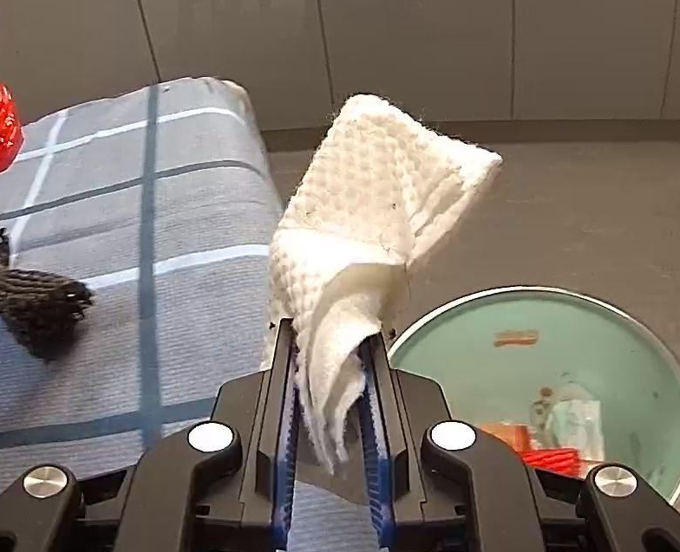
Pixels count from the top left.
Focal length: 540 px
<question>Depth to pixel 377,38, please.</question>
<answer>1091 mm.</answer>
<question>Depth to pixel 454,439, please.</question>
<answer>79 mm.</answer>
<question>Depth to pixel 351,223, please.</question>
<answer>133 mm.</answer>
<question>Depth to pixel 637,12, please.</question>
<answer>956 mm.</answer>
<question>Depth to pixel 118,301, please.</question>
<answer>282 mm.</answer>
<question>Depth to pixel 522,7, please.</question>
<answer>998 mm.</answer>
